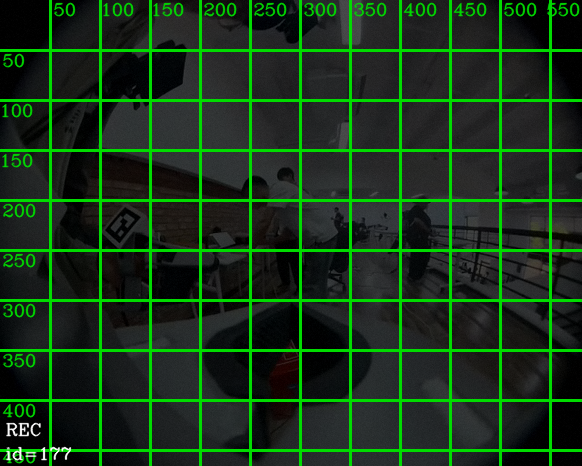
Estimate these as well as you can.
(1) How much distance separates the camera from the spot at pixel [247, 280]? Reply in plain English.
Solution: The distance from the camera to the spot at pixel [247, 280] is 215.5 cm.
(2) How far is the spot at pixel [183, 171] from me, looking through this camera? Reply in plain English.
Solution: The z-distance from the camera to the spot at pixel [183, 171] is 95.9 cm.
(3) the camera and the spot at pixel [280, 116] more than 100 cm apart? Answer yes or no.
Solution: Yes
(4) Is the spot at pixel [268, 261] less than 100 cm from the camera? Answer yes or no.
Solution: No
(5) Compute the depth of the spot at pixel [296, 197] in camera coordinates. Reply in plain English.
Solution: From the lens, the spot at pixel [296, 197] is about 93.9 cm away.
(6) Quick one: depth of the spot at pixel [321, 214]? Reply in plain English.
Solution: The spot at pixel [321, 214] appears at a camera distance of 99.9 cm.
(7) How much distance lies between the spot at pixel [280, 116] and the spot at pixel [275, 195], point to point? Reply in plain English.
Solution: The Euclidean distance from the spot at pixel [280, 116] to the spot at pixel [275, 195] measures 260.7 cm.
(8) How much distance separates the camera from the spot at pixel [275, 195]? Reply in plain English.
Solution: The camera is separated from the spot at pixel [275, 195] by 93.4 cm.
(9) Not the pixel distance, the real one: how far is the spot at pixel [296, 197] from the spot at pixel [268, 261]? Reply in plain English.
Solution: As the crow flies, the spot at pixel [296, 197] to the spot at pixel [268, 261] is 207.3 cm.
